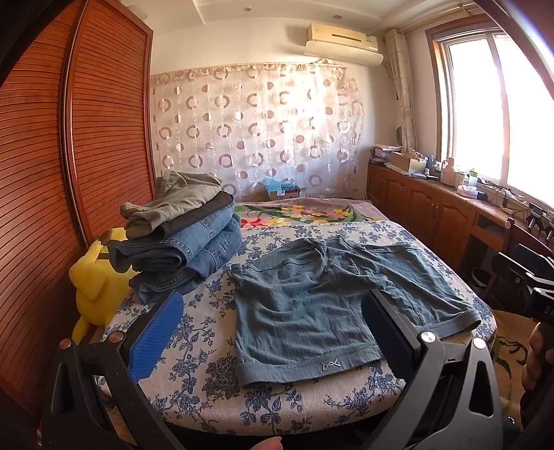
<question>which is deeper the point at column 228, row 61 or the point at column 366, row 143
A: the point at column 228, row 61 B: the point at column 366, row 143</question>
<answer>B</answer>
<question>Work out how far the point at column 350, row 57 is from the camera's viewpoint.
A: 5.1 m B: 2.9 m C: 0.9 m D: 1.6 m</question>
<answer>D</answer>
<question>Tell me: the point at column 224, row 230 or the point at column 295, row 106, which is nearer the camera?
A: the point at column 295, row 106 B: the point at column 224, row 230</question>
<answer>B</answer>
